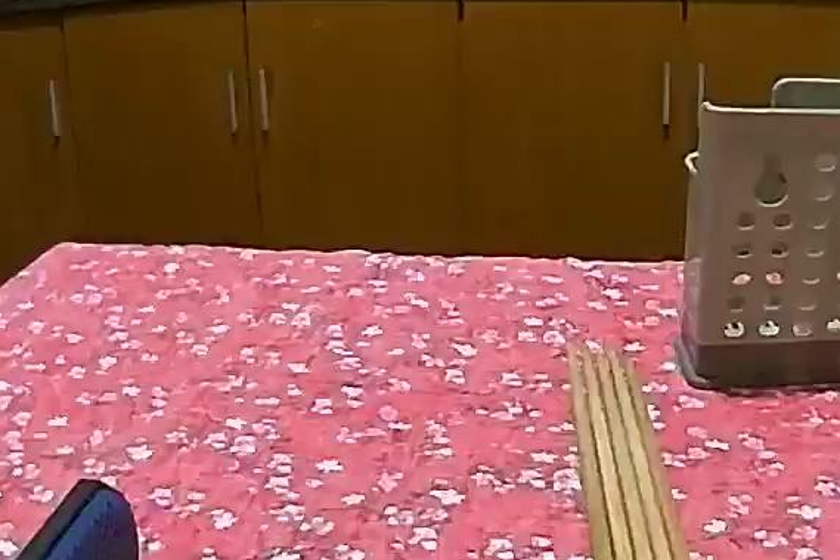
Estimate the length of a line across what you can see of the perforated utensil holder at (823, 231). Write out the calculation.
Actual size ≈ 15.7 cm
Edge pixels: (814, 381), (832, 79)
Size in the image = √((832 − 814)² + (381 − 79)²) = 303 px
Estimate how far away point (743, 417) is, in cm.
42.0
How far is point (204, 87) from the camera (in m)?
1.567
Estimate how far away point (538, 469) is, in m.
0.382
